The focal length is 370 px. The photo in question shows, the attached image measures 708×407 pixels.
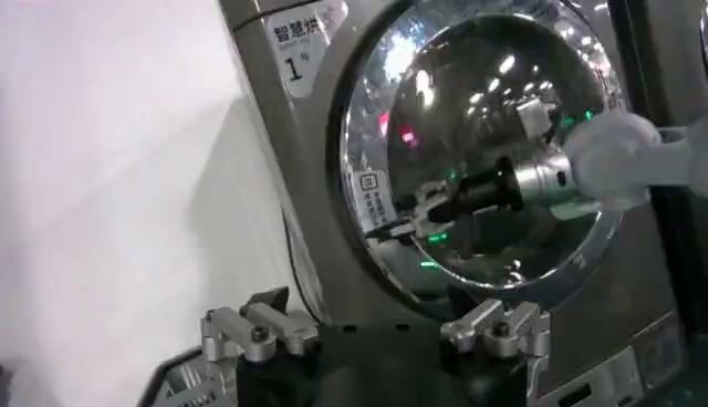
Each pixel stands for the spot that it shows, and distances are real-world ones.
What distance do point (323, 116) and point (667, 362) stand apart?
806 millimetres

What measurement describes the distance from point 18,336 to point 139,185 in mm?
549

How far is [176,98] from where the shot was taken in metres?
1.172

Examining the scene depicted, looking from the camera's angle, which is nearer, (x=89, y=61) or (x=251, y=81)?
(x=251, y=81)

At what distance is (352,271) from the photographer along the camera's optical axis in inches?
22.95

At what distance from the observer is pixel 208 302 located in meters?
1.202

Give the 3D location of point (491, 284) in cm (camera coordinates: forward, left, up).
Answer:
(54.0, -20.8, -12.0)

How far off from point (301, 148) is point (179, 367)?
90.1 centimetres

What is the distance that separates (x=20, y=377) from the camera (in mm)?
1067

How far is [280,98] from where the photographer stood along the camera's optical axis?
0.529 meters

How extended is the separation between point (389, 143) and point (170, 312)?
1.001 meters

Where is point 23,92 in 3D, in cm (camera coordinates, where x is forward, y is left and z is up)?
(106.1, 95.8, 32.6)

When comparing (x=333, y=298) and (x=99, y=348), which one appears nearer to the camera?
(x=333, y=298)

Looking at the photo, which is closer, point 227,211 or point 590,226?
point 590,226

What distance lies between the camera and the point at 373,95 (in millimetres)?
523

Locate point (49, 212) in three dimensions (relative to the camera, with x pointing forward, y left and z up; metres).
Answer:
(1.081, 0.903, -0.027)

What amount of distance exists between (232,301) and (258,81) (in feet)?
2.946

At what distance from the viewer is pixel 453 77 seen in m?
0.569

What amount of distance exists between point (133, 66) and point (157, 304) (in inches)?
29.74

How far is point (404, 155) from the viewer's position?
551 millimetres

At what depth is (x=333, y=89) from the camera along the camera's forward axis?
536 millimetres
